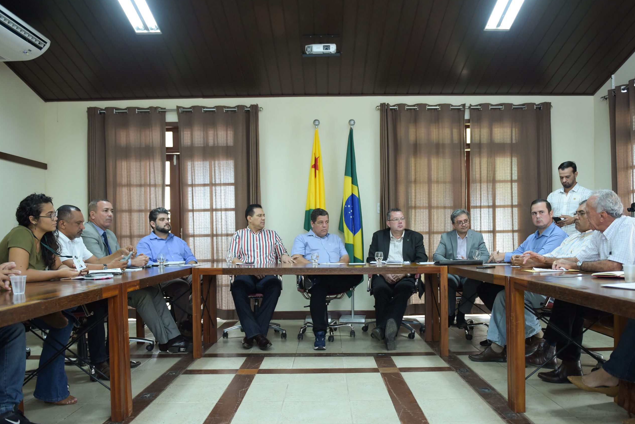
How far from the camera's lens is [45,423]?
2168 mm

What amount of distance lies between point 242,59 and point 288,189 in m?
1.47

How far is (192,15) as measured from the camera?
12.9ft

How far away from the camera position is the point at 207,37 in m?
4.19

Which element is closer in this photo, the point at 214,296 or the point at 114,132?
the point at 214,296

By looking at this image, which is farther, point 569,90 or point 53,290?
point 569,90

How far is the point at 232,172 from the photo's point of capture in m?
5.02

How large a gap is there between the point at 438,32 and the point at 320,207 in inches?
82.9

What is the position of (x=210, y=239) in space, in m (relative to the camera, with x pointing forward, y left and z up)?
(4.99, 1.20, -0.31)

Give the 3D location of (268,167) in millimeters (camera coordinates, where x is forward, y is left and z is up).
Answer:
(5102, 563, 507)

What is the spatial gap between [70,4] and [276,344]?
337 centimetres

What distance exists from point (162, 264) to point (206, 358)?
79 cm

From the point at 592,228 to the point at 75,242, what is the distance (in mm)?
3308

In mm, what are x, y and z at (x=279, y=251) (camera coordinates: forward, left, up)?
(4277, 368, -375)

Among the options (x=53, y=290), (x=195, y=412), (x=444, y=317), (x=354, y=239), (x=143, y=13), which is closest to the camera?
(x=53, y=290)

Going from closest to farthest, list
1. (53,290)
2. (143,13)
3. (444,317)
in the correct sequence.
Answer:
1. (53,290)
2. (444,317)
3. (143,13)

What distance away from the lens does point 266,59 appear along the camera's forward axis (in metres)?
4.49

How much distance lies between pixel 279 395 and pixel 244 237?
195cm

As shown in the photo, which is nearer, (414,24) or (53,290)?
(53,290)

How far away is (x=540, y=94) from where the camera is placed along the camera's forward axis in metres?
5.08

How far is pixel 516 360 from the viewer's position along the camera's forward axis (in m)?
2.19

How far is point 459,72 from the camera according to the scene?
470 cm

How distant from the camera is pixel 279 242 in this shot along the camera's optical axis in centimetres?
431
